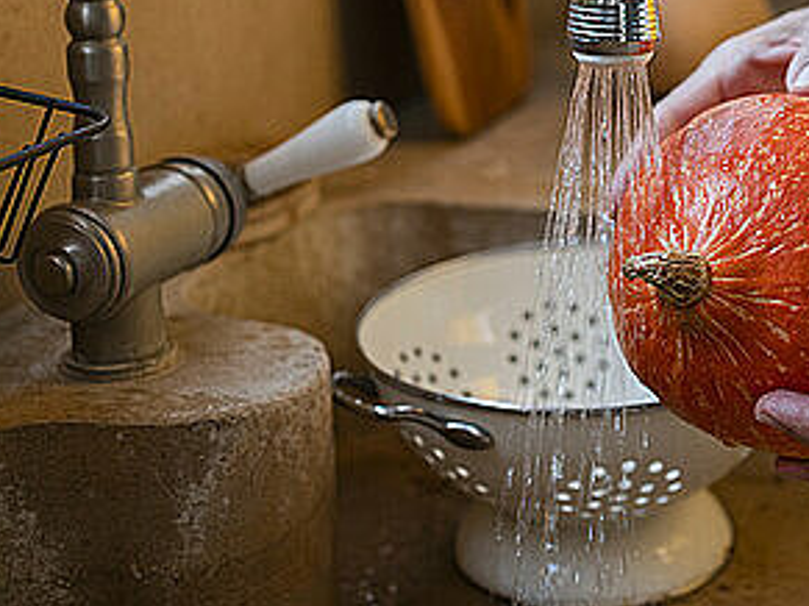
1. Tell me the distance from the camera to the white ceramic colander.
[A] 0.75 m
[B] 1.42 m
[B]
2. How do the white faucet lever and the spot at (254, 129) compare, which is closer to the camera?
[A] the white faucet lever
[B] the spot at (254, 129)
[A]
3. When you look at this photo, can you tell me which of the two, the spot at (223, 343) or the red kuri squash, is positioned farther away from the camera that took it?
[A] the red kuri squash
[B] the spot at (223, 343)
[B]
4. What's the z-distance of the spot at (29, 359) from the camera?
[A] 1.42 m
[B] 2.19 m
[A]
5. Is the spot at (546, 1) at less than 1 m from the camera?
[A] No
[B] Yes
[A]
6. The red kuri squash located at (771, 268) is how far from the white faucet lever located at (323, 145)?
[A] 0.08 m
[B] 0.29 m
[C] 0.15 m
[B]
7. If I drew a straight line from the spot at (546, 1) to the white ceramic colander located at (560, 465), how long would it be?
[A] 1.08 m
[B] 0.67 m
[A]
